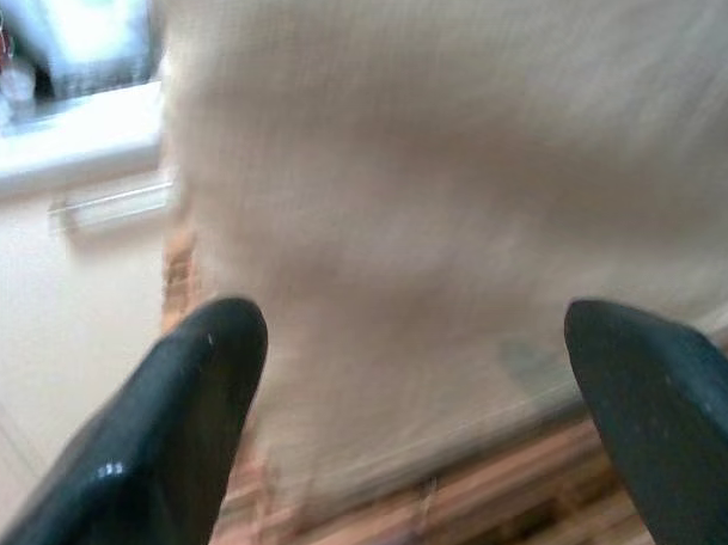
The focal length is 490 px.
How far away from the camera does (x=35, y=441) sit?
70.2cm

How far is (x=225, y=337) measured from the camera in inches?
3.20

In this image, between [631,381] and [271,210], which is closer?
[631,381]

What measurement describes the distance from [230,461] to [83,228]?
1.975 ft

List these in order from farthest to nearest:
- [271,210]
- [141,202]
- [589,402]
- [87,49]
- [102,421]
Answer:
[87,49] > [141,202] > [271,210] > [589,402] > [102,421]

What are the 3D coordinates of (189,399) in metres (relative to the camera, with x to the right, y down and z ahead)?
(-0.024, 0.017, 0.067)

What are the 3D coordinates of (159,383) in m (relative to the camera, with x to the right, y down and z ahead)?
(-0.027, 0.015, 0.065)

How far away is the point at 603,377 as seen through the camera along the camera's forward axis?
3.42 inches

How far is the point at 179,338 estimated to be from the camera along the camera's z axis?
0.250 feet

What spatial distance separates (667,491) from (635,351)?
0.020 m

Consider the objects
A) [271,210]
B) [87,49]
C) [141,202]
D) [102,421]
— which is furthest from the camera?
[87,49]

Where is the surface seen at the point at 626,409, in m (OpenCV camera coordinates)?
(0.043, 0.022, 0.078)

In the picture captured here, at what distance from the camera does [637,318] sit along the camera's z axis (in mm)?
78

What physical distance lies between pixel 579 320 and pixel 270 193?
0.284 feet

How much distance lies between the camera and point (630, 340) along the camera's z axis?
0.252 feet

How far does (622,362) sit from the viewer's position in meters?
0.080

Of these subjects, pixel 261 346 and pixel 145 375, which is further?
pixel 261 346

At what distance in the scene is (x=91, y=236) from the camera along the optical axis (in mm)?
596

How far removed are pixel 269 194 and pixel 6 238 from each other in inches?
22.87

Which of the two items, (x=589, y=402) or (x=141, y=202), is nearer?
(x=589, y=402)

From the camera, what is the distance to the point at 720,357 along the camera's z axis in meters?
0.066

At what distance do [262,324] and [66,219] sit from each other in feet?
1.923

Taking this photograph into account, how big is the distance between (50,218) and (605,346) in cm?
64.4
